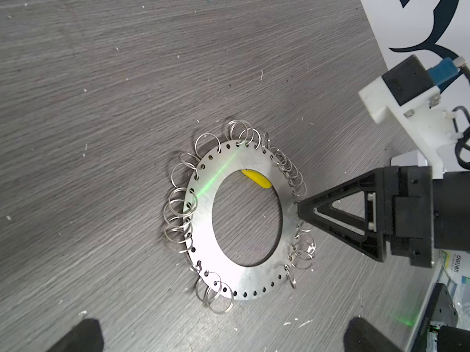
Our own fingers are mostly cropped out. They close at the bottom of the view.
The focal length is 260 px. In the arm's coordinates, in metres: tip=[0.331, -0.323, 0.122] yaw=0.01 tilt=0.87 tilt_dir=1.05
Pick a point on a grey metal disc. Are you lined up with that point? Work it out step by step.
Grey metal disc: at (253, 281)
Where the gripper would land if it went straight down: (140, 298)
Offset right in the picture ~ 0.103 m
Offset up in the picture ~ 0.007 m
Picture right, in the arm's axes = (cos(yaw), sin(yaw)) = (cos(0.01), sin(0.01)) = (1.000, 0.010)
Picture up, in the arm's axes = (-sin(yaw), cos(yaw)) = (-0.010, 1.000)
Move = offset right * picture right + offset up * picture up = 0.103 * (1.000, 0.010) + 0.007 * (-0.010, 1.000) = (0.103, 0.008) m
Target = tip + move = (0.331, -0.323) + (0.103, 0.008) = (0.434, -0.315) m
Length of the move = sqrt(0.103**2 + 0.008**2) = 0.103 m
Lined up (within 0.02 m)? 0.103 >= 0.02, so no
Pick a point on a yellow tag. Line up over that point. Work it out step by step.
Yellow tag: at (253, 174)
Where the gripper would land if it went straight down: (140, 298)
Offset right in the picture ~ 0.104 m
Offset up in the picture ~ 0.104 m
Picture right, in the arm's axes = (cos(yaw), sin(yaw)) = (cos(0.01), sin(0.01)) = (1.000, 0.010)
Picture up, in the arm's axes = (-sin(yaw), cos(yaw)) = (-0.010, 1.000)
Move = offset right * picture right + offset up * picture up = 0.104 * (1.000, 0.010) + 0.104 * (-0.010, 1.000) = (0.103, 0.105) m
Target = tip + move = (0.331, -0.323) + (0.103, 0.105) = (0.434, -0.218) m
Length of the move = sqrt(0.103**2 + 0.105**2) = 0.147 m
Lined up before the move (within 0.02 m)? 0.147 >= 0.02, so no
